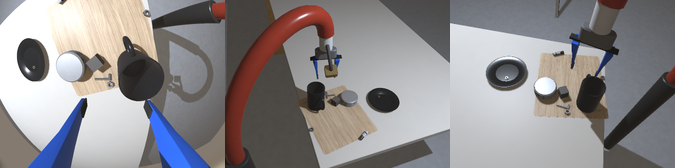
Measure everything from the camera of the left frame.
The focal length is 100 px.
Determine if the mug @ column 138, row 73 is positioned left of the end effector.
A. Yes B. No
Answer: B. No
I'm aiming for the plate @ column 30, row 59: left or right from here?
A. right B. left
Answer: B. left
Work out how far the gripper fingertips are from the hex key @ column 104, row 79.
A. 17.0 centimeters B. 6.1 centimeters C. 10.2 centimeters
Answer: A. 17.0 centimeters
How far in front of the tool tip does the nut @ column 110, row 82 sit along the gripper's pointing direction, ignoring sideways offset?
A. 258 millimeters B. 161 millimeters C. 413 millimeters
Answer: B. 161 millimeters
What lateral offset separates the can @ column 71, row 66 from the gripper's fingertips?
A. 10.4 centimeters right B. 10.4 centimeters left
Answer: B. 10.4 centimeters left
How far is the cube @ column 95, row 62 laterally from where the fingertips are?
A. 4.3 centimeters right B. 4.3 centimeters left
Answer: B. 4.3 centimeters left
